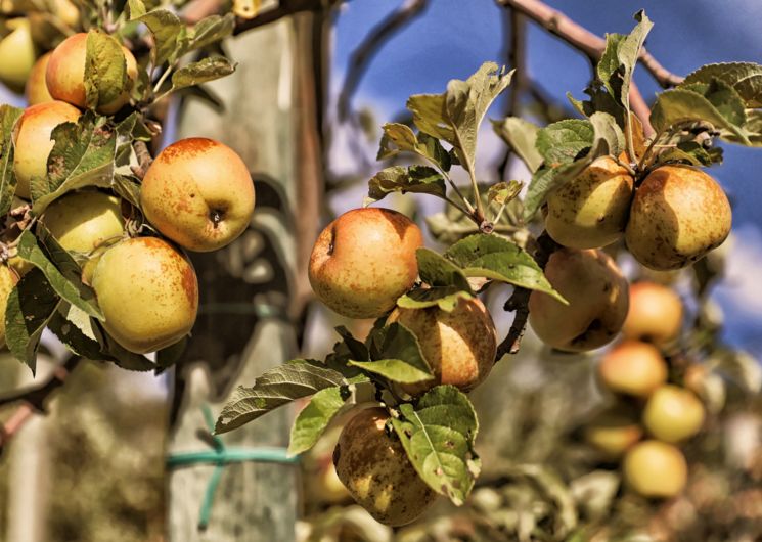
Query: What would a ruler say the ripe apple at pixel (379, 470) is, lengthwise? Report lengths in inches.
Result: It measures roughly 2.8 inches.
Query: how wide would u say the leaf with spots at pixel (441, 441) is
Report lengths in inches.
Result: About 1.7 inches across.
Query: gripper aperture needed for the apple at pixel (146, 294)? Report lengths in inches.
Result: Maybe 2.9 inches.
